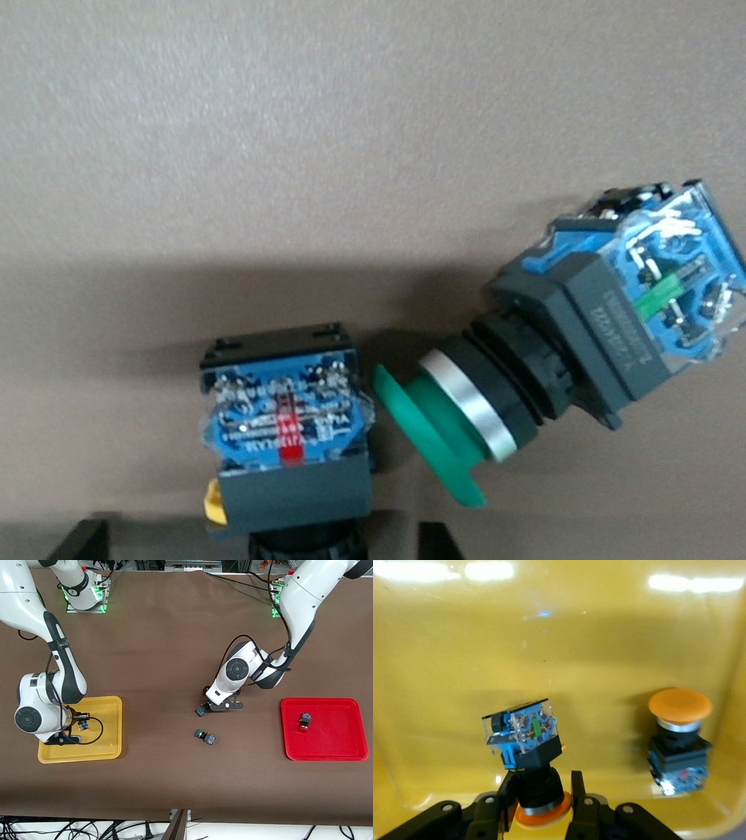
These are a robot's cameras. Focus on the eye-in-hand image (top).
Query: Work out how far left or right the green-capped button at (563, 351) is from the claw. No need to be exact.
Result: 7 cm right
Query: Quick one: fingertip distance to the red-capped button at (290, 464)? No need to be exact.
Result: 6 cm
